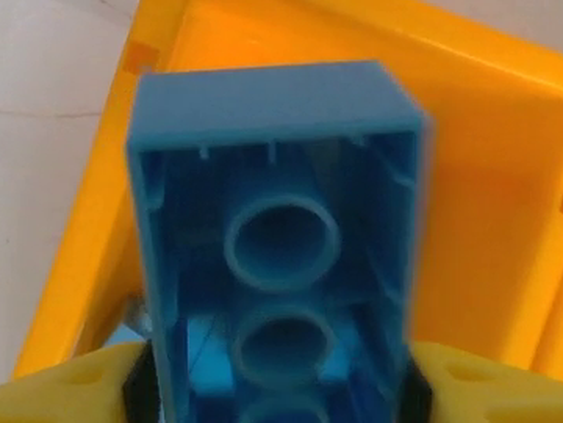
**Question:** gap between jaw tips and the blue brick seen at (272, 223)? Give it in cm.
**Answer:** 2.5 cm

